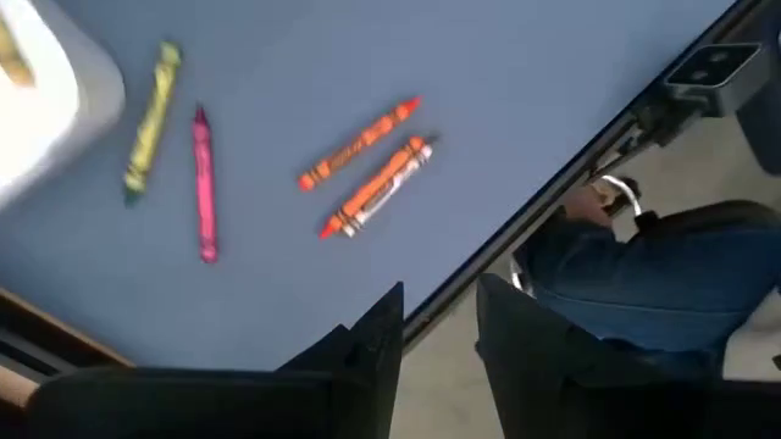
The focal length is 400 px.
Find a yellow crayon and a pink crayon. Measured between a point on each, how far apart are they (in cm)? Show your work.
Yellow crayon: pixel (142, 156), depth ≈ 21.2 cm
Pink crayon: pixel (201, 133), depth ≈ 21.8 cm
Difference across the image ≈ 3.3 cm
Depth difference = 21.8 - 21.2 = 0.6 cm
Straight-line distance = √(difference across the image² + depth difference²) = √(3.3² + 0.6²) = 3.4 cm
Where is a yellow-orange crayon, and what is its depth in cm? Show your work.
Pixel: (315, 176)
Edge pixels: (300, 187), (420, 98)
Size in pixels = √((420 - 300)² + (187 - 98)²) = 149 px
Actual size ≈ 9.4 cm
Distance = focal length · actual size / size in pixels = 400 · 9.4 / 149 = 25.2 cm
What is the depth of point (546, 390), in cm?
6.5
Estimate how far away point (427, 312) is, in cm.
30.7
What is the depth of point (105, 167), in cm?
21.5
